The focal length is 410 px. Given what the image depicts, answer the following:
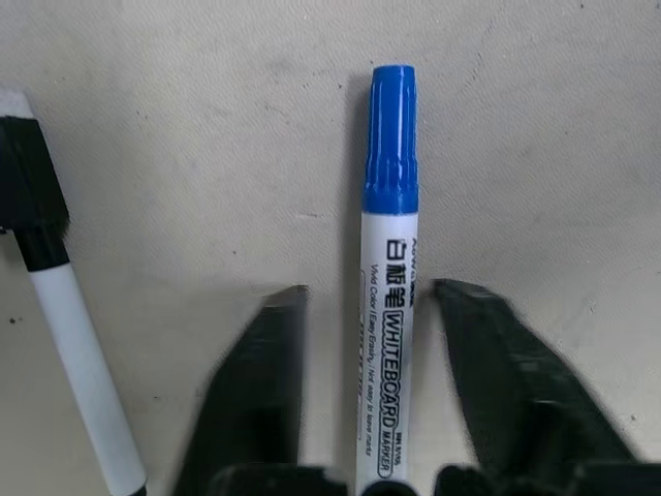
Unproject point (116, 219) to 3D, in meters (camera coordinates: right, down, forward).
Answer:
(-0.052, -0.007, 0.098)

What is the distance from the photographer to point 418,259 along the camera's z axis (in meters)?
0.106

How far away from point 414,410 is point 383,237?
0.185 ft

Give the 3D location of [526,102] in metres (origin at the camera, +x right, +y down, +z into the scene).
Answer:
(0.046, -0.035, 0.096)

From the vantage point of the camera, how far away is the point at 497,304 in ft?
0.310

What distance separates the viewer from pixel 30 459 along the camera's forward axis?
11.4 centimetres

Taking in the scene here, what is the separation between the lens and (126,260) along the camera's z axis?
101 millimetres

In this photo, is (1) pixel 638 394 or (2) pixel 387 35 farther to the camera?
(1) pixel 638 394

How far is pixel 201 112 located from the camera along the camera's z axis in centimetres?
9.2

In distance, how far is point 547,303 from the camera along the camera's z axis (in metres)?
0.111

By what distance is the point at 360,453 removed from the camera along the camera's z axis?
110mm

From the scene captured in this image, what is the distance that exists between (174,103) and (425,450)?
117 millimetres

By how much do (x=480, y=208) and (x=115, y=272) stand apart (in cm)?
9.3

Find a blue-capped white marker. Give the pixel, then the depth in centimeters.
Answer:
(390, 258), 9.4 centimeters

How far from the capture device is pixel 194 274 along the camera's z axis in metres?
0.103

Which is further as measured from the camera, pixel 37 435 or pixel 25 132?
pixel 37 435

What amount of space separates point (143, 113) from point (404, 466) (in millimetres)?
111
